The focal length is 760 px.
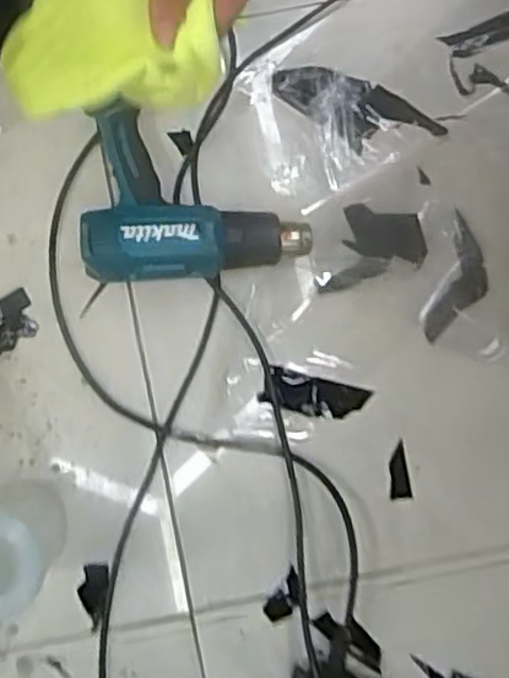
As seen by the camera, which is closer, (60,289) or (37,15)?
(37,15)

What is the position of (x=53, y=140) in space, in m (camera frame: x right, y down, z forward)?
(-0.218, -0.216, 0.790)

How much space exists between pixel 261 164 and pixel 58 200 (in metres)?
0.225

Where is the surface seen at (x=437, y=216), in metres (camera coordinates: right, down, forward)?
(0.195, -0.138, 0.863)

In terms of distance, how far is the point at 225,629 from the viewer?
797 mm

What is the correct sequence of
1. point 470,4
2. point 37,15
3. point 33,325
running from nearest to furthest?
point 37,15, point 33,325, point 470,4

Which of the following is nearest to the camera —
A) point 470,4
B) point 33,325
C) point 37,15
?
point 37,15

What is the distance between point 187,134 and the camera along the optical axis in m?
0.816

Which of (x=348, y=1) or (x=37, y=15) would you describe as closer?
(x=37, y=15)

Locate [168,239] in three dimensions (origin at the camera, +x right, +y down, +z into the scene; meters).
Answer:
(-0.084, -0.098, 0.735)

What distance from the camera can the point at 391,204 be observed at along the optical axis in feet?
2.752

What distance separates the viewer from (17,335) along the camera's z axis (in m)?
0.780

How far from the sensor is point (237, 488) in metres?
0.803

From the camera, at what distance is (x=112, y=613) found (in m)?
0.784

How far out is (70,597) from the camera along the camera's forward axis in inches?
30.67

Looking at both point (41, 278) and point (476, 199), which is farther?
point (476, 199)

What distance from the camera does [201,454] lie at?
0.800m

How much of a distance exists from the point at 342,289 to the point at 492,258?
6.70 inches

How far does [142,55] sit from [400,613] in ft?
2.014

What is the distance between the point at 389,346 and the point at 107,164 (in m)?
0.353

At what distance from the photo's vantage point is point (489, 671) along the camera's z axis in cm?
82.8

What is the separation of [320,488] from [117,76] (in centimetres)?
50.5

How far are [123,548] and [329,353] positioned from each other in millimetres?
285
